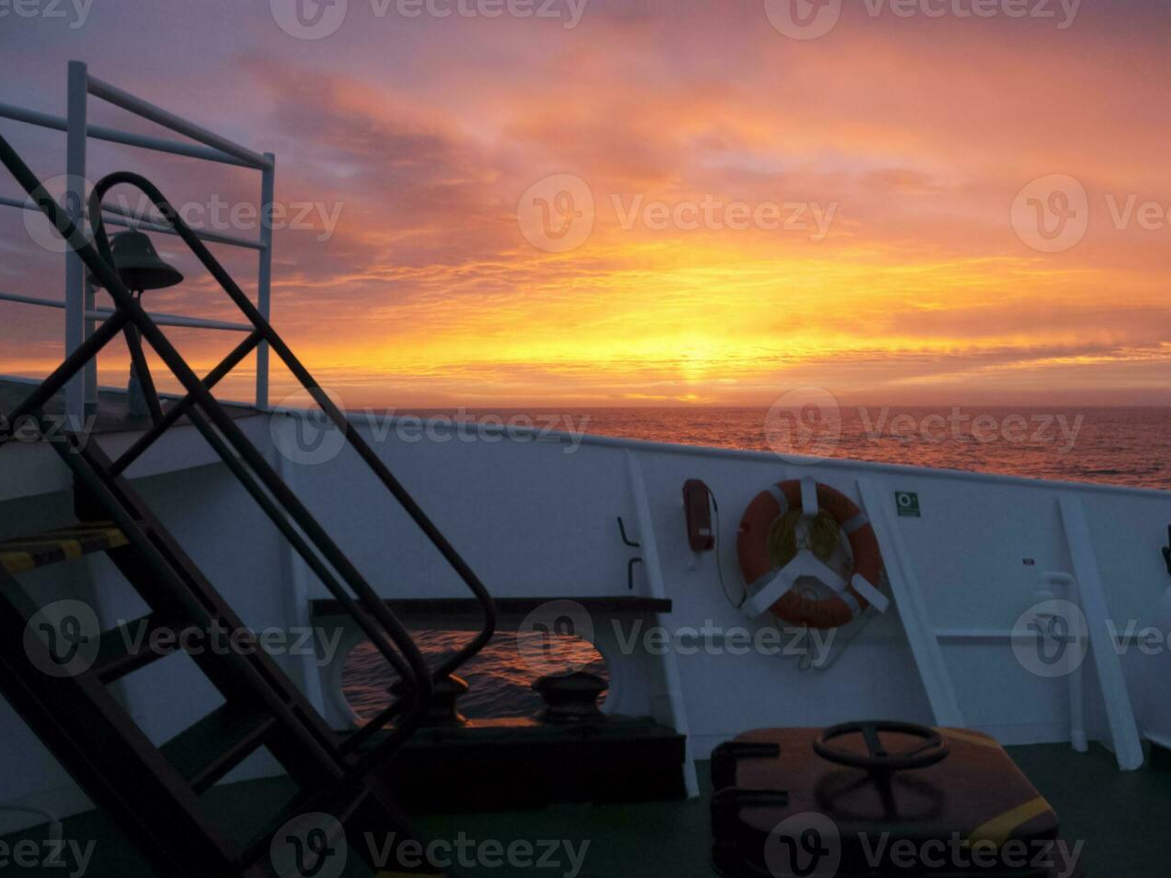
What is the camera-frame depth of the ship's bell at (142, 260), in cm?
268.4
